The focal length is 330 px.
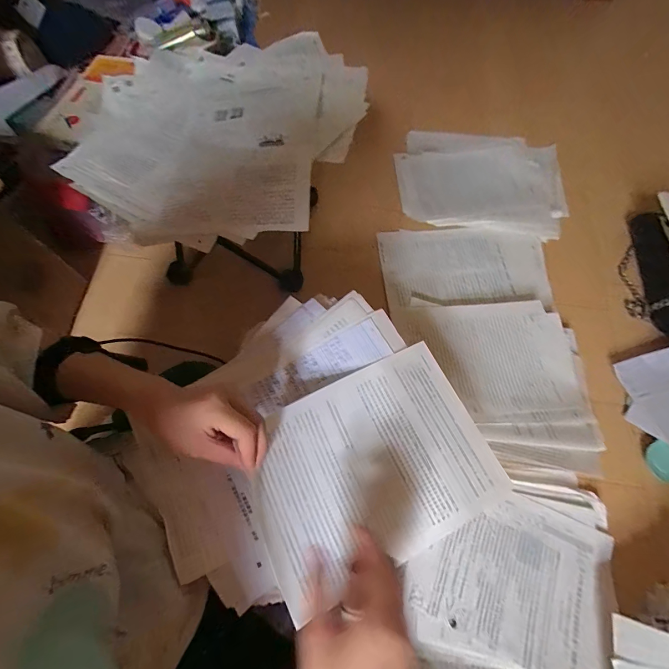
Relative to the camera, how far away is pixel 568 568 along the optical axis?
1.464ft

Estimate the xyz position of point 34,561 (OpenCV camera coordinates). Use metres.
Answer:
(-0.196, 0.148, 0.218)

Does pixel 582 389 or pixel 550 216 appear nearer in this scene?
pixel 582 389

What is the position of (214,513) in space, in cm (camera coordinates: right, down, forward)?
(-13.0, 19.4, 36.1)

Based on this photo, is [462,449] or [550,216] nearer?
[462,449]

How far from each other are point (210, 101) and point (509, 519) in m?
0.74

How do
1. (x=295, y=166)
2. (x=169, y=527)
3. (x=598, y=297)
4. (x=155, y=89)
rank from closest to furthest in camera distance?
(x=169, y=527) → (x=295, y=166) → (x=155, y=89) → (x=598, y=297)

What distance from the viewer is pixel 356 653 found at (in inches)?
8.71

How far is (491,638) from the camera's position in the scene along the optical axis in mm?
415

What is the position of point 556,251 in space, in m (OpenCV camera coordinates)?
(0.442, -0.165, 0.665)

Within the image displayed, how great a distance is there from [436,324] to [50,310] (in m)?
0.73

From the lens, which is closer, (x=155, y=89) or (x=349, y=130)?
(x=349, y=130)

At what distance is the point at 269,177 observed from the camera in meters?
0.41

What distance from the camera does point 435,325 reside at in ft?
1.91

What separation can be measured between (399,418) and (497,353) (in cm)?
27.0

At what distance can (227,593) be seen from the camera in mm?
340

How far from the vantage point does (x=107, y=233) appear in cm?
64.6

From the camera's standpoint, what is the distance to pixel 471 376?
54.4 centimetres

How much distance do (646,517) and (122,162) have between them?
89.5cm

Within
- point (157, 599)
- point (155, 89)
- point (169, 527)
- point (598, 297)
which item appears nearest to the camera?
point (157, 599)

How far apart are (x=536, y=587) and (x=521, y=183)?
73.3 cm

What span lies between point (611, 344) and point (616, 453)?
0.625ft

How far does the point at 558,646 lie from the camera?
0.41m
